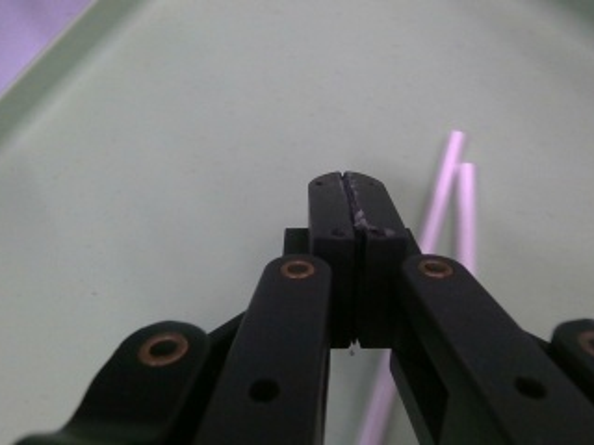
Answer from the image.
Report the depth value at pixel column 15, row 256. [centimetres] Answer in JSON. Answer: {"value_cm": 15.7}
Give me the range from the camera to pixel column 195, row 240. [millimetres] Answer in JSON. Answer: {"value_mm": 128}
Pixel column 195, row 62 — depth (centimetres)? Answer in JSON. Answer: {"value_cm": 14.7}
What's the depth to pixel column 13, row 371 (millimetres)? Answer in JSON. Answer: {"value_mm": 144}
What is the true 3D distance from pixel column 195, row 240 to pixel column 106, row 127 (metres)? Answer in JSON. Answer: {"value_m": 0.064}
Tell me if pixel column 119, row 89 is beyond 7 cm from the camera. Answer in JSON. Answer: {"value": true}
